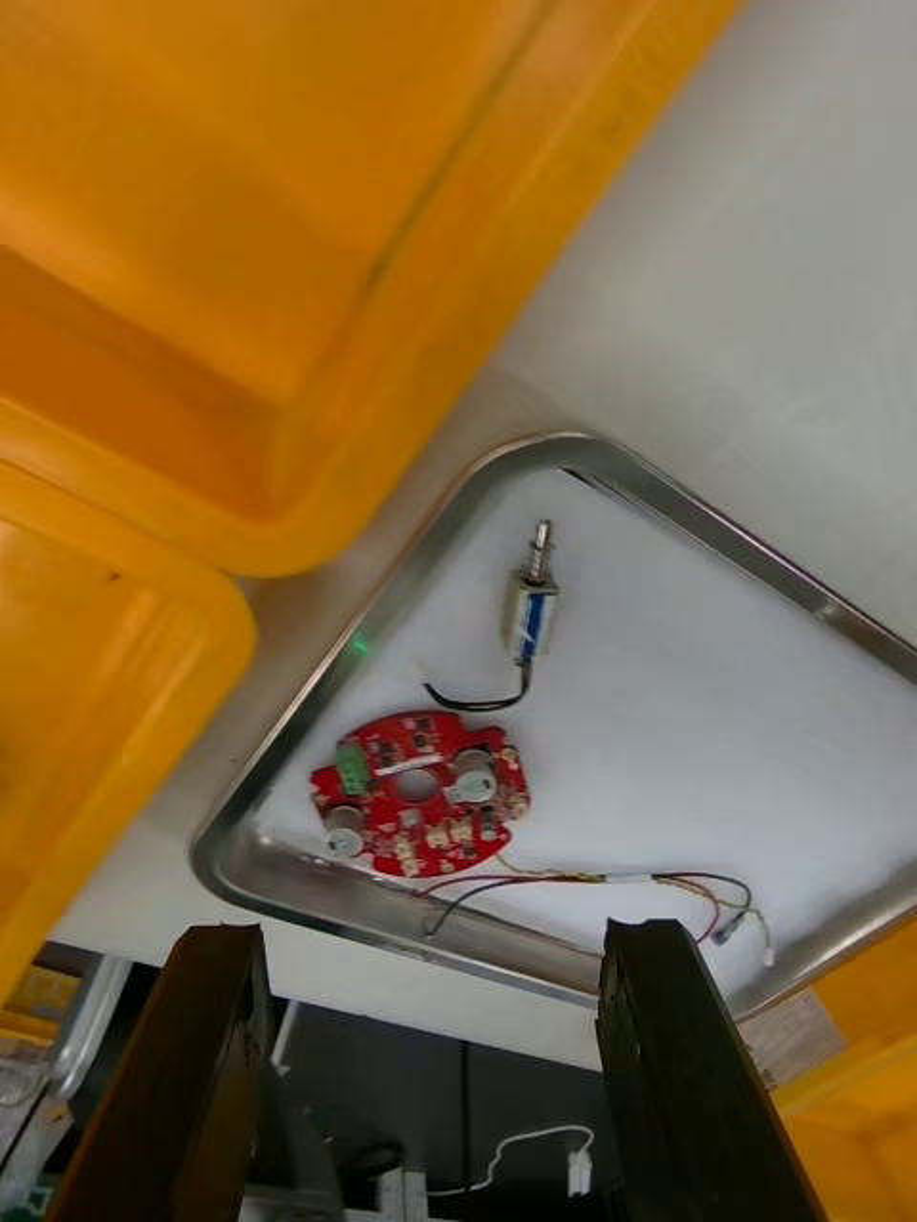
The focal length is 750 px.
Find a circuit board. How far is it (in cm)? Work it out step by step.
Pixel: (411, 795)
Endpoints: (323, 820), (521, 768)
Size in the image = √((521 - 323)² + (820 - 768)²) = 205 px
Physical size ≈ 8.8 cm
Depth = focal length · physical size / size in the image = 750 · 8.8 / 205 = 32.2 cm
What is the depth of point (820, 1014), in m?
0.443
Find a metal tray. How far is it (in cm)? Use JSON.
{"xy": [230, 854], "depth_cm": 32.4}
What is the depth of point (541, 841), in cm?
36.4
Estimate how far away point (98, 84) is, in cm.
18.3
